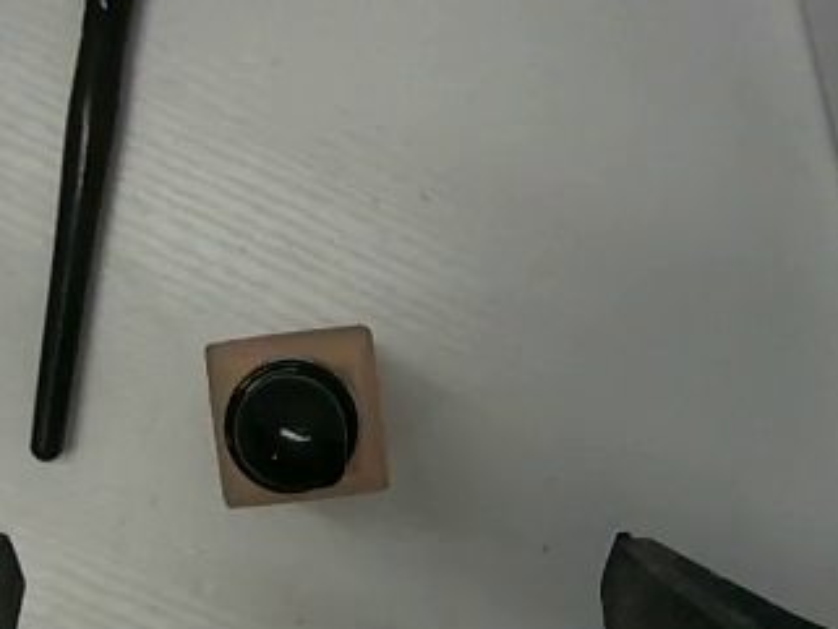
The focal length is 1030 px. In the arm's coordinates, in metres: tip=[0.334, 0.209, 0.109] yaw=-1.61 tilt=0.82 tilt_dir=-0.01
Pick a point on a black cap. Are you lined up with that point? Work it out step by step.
Black cap: pixel (293, 416)
Going straight down, the gripper lands at: (326, 484)
Offset right in the picture: about -0.003 m
Offset up in the picture: about 0.021 m
Picture right, in the arm's axes = (cos(yaw), sin(yaw)) = (cos(-1.61), sin(-1.61)) = (-0.039, -0.999)
Picture up, in the arm's axes = (-sin(yaw), cos(yaw)) = (0.999, -0.039)
Move = offset right * picture right + offset up * picture up = -0.003 * (-0.039, -0.999) + 0.021 * (0.999, -0.039) = (0.021, 0.002) m
Target = tip + move = (0.334, 0.209) + (0.021, 0.002) = (0.355, 0.211) m
Distance to move = sqrt(0.021^2 + 0.002^2) = 0.021 m
Lined up (within 0.02 m)? 0.021 >= 0.02, so no
